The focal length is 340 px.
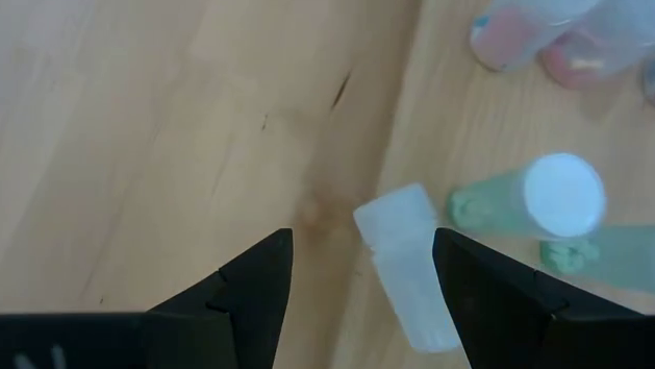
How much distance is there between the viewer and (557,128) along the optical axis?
6.97 inches

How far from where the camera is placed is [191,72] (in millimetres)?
211

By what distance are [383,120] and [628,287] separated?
14.4 centimetres

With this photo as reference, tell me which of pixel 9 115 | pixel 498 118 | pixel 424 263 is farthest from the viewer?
pixel 9 115

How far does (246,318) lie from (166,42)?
0.669 feet

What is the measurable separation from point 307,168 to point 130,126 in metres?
0.110

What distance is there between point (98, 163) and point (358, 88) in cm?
16.4

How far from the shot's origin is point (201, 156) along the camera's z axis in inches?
8.03

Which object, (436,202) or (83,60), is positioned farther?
(83,60)

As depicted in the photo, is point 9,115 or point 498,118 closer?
point 498,118

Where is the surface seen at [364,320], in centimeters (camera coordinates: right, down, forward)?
(1.7, 6.3, 15.5)

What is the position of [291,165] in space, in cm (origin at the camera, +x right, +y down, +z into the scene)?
(-2.2, -1.2, 20.7)

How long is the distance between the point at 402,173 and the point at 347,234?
0.058 meters

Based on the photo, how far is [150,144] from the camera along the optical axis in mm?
203

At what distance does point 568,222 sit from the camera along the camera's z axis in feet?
0.341

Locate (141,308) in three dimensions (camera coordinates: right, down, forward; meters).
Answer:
(-0.105, 0.070, 0.189)

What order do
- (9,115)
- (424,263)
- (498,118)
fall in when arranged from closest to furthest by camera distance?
(424,263) < (498,118) < (9,115)

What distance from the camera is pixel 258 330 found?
0.249ft

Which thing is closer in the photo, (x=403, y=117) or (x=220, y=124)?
(x=403, y=117)

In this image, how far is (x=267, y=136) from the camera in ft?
0.685

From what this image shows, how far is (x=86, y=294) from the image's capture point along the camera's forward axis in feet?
0.617

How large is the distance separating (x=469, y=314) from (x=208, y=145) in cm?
17.2

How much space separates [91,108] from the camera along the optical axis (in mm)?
203
